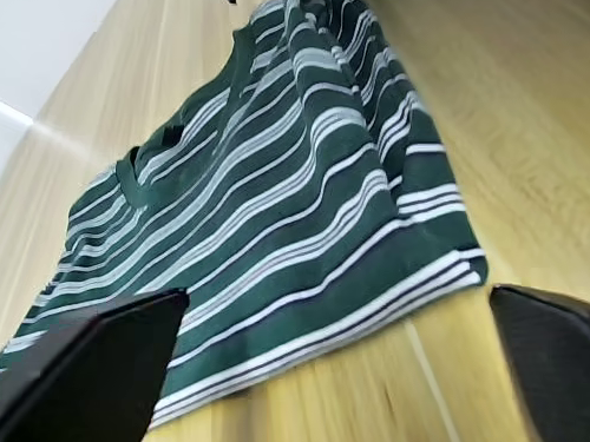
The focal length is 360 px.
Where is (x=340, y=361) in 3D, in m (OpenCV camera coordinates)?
(0.015, 0.047, 0.115)

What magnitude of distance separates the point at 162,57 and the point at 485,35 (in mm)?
363

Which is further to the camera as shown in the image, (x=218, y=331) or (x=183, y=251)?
(x=183, y=251)

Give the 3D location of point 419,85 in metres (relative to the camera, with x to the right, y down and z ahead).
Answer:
(0.051, -0.055, 0.147)

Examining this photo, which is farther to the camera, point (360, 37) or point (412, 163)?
point (360, 37)

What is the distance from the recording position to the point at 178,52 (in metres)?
0.385

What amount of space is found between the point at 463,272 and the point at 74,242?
30.9cm

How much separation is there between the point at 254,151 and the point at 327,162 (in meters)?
0.060

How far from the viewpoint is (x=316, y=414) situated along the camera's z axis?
0.367 ft

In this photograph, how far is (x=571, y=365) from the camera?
5.8cm

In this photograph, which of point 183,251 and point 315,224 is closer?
point 315,224

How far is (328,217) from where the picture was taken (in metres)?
0.136

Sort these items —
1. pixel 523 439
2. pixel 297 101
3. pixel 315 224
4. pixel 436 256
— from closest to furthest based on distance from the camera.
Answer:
pixel 523 439, pixel 436 256, pixel 315 224, pixel 297 101

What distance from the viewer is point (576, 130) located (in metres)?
0.101

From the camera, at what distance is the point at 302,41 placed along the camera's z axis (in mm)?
187

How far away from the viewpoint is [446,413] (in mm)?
88

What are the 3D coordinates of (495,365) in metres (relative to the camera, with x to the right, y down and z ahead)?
(0.053, 0.038, 0.087)

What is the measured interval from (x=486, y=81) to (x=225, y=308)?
13.3cm

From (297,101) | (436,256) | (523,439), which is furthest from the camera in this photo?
(297,101)

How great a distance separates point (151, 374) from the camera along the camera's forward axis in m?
0.081

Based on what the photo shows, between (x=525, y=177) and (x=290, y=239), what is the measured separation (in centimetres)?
8.4

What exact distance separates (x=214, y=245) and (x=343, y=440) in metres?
0.108

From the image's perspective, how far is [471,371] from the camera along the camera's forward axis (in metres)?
0.089
